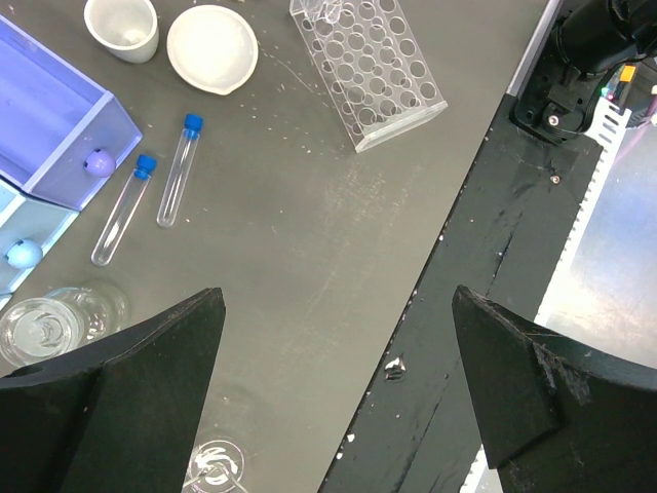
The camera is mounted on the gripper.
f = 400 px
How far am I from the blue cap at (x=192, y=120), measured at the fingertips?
Approximately 0.223 m
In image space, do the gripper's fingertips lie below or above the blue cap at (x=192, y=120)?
Below
